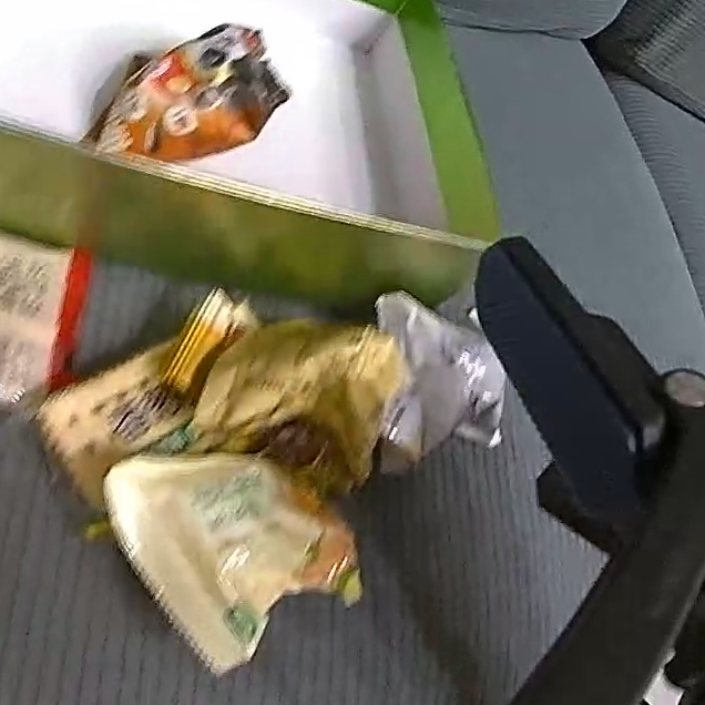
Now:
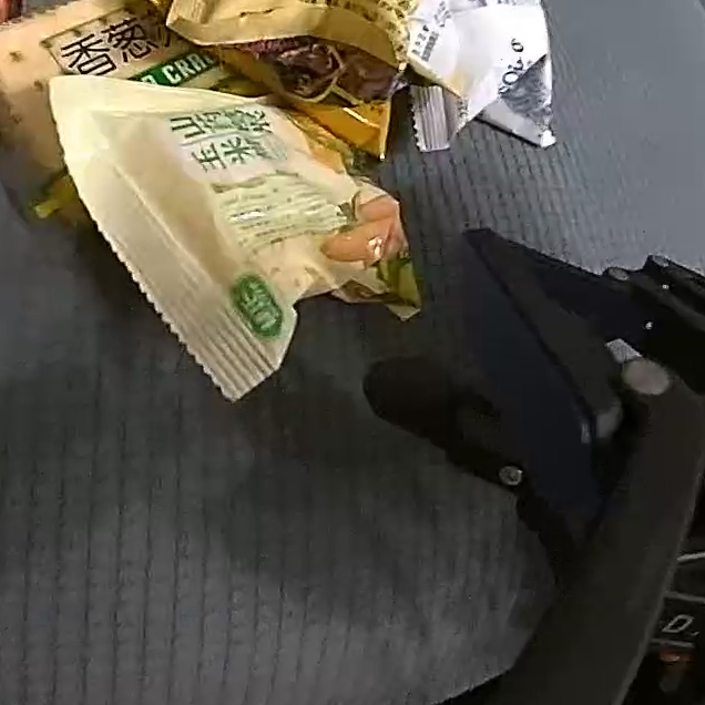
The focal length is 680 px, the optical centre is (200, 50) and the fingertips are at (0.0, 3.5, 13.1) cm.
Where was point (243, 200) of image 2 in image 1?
[238, 552]
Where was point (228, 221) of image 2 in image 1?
[227, 569]
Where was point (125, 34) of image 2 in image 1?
[160, 396]
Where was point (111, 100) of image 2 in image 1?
[150, 480]
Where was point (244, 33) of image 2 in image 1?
[253, 427]
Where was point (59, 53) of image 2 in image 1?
[106, 418]
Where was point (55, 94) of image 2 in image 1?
[110, 480]
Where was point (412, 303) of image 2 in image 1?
[356, 596]
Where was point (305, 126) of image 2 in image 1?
[291, 474]
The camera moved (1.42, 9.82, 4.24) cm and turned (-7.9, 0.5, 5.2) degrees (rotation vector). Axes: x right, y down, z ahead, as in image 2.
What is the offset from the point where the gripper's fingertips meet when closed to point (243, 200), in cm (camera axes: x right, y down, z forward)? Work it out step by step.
In image 1: (238, 552)
Lens distortion: too large to triangulate
Depth ≈ 14.9 cm
Right of the camera = (x − centre x) × depth ÷ focal length = (243 − 200) × 14.9 ÷ 680 = 0.9 cm
Down from the camera = (y − centre y) × depth ÷ focal length = (200 − 50) × 14.9 ÷ 680 = 3.3 cm
Offset = (right, down, depth) − fingertips = (0.9, 3.3, 14.9) − (0.0, 3.5, 13.1) = (0.9, -0.2, 1.8) cm
Would the fingertips close on that exact spot? no
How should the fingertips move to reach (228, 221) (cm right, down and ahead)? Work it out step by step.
In image 1: (227, 569)
Lens distortion: too large to triangulate
Depth ≈ 14.4 cm
Right of the camera = (x − centre x) × depth ÷ focal length = (228 − 200) × 14.4 ÷ 680 = 0.6 cm
Down from the camera = (y − centre y) × depth ÷ focal length = (221 − 50) × 14.4 ÷ 680 = 3.6 cm
Offset = (right, down, depth) − fingertips = (0.6, 3.6, 14.4) − (0.0, 3.5, 13.1) = (0.6, 0.1, 1.3) cm
Would the fingertips close on that exact spot? maybe
